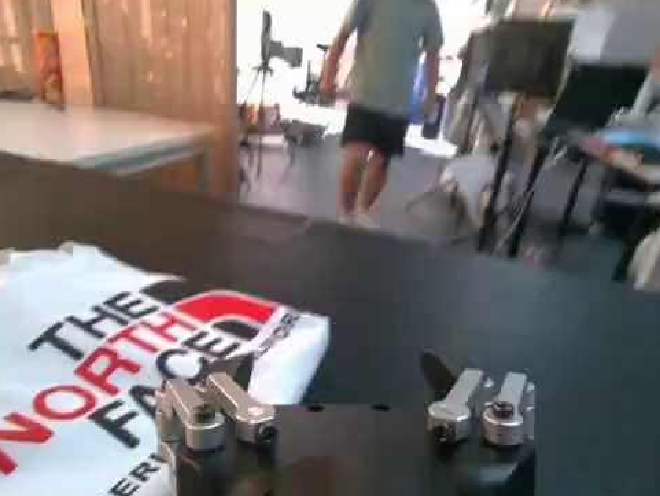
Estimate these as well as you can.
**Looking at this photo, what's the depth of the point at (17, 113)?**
125.9cm

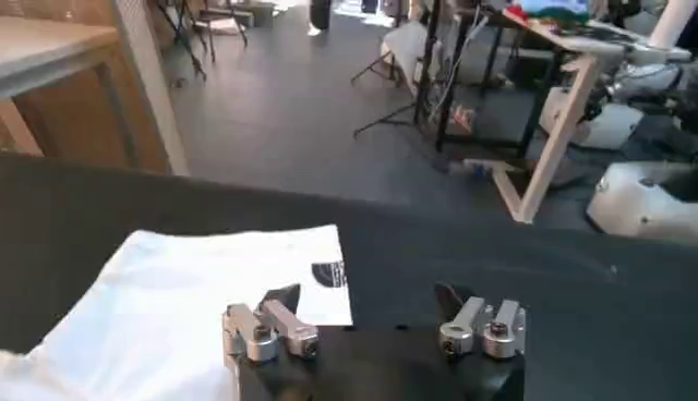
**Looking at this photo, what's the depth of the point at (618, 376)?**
24.2cm

